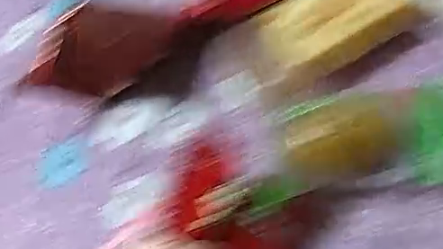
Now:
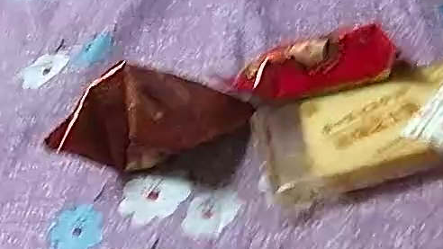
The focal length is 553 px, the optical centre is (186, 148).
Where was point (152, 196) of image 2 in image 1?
[131, 117]
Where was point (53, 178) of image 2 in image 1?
[37, 123]
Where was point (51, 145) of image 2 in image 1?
[32, 94]
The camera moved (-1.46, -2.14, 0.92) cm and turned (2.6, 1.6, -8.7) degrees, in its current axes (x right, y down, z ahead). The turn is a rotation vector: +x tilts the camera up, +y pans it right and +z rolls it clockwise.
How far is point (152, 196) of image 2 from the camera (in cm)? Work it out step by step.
Match in image 1: (131, 117)
Lens distortion: small
With the camera's turn undone = (131, 117) rotated by (-2.6, -1.6, 8.7) degrees = (119, 133)
Shift in y = 133 − 196 = -63 px
Pixels from centre = 133 − 148 = -15 px
Depth = (focal length × move down − pixels from centre × move ahead) ÷ shift = (553 × (-2.14) − (-15) × 0.92) ÷ (-63) = (-1183.42 − (-13.8)) ÷ (-63) = -1169.62 ÷ (-63) = 18.6 cm
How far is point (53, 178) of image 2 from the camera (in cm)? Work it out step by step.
Match in image 1: (37, 123)
Lens distortion: small
With the camera's turn undone = (37, 123) rotated by (-2.6, -1.6, 8.7) degrees = (24, 124)
Shift in y = 124 − 178 = -54 px
Pixels from centre = 124 − 148 = -24 px
Depth = (focal length × move down − pixels from centre × move ahead) ÷ shift = (553 × (-2.14) − (-24) × 0.92) ÷ (-54) = (-1183.42 − (-22.08)) ÷ (-54) = -1161.34 ÷ (-54) = 21.5 cm
